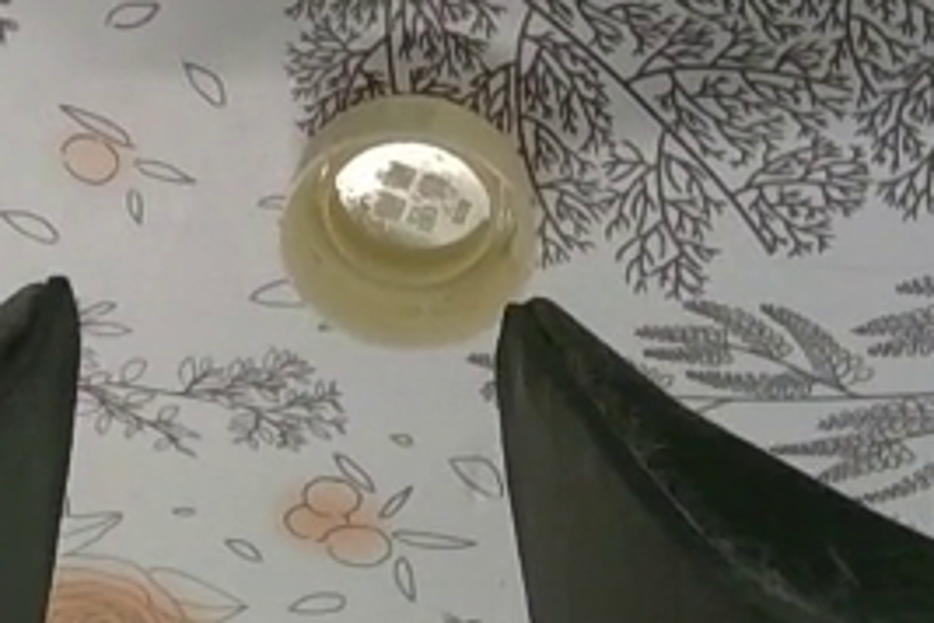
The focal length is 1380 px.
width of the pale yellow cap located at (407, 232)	31 mm
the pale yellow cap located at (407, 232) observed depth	168 mm
